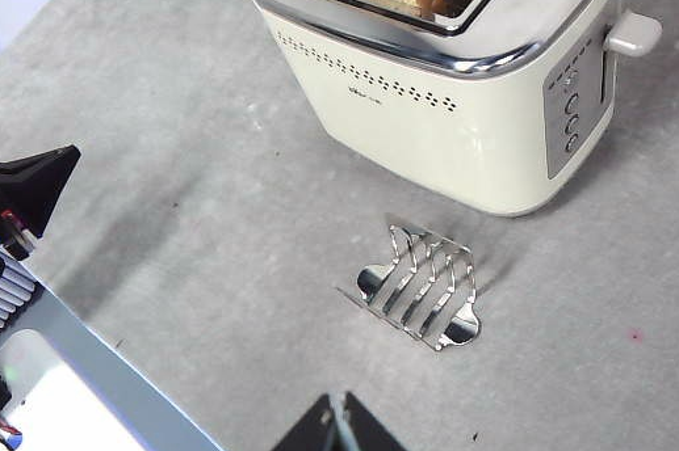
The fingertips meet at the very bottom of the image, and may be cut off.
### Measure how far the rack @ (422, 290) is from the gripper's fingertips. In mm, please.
Approx. 372 millimetres

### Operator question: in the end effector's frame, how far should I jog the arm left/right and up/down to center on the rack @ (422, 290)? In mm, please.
70 millimetres right / 101 millimetres down

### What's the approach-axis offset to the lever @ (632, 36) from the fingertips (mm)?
Approx. 289 millimetres

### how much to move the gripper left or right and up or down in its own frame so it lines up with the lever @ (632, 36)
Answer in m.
0.179 metres right / 0.088 metres up

